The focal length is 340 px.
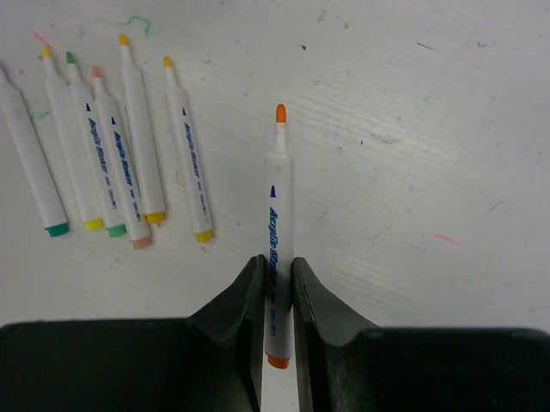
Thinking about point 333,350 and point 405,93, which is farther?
point 405,93

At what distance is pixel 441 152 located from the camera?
206 mm

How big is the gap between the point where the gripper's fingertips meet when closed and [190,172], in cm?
8.7

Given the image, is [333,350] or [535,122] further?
[535,122]

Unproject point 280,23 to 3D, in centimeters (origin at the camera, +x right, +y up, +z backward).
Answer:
(-0.1, 11.0, -19.7)

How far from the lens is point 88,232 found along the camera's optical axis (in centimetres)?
21.7

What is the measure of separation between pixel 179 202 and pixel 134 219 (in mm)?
29

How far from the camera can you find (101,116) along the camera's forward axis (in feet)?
0.66

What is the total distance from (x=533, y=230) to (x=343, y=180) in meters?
0.12

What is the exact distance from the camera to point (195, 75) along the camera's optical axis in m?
0.20

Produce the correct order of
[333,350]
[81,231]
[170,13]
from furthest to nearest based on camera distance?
[81,231] → [170,13] → [333,350]

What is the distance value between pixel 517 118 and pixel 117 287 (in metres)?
0.27

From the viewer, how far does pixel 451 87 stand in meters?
0.20

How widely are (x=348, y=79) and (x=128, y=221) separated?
0.16m

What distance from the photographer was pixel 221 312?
0.287ft

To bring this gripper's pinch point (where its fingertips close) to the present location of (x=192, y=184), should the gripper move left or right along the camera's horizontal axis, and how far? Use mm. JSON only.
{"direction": "left", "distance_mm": 53}

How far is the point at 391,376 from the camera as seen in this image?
0.103 ft

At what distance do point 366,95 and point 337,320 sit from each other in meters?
0.16

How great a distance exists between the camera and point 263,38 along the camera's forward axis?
19.8 cm

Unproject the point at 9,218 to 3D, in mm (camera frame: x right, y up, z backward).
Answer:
(-177, -5, -217)

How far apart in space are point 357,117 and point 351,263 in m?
0.09

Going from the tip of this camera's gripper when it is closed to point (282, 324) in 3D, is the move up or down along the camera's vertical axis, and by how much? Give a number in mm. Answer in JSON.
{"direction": "down", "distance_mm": 30}

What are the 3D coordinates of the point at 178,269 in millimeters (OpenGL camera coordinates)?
(-67, -38, -220)

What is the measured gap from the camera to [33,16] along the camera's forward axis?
7.83 inches

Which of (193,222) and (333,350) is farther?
(193,222)

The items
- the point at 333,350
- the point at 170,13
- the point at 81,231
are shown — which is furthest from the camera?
the point at 81,231

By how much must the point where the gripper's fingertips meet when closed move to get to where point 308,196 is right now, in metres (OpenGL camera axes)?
(0.018, 0.027, -0.062)
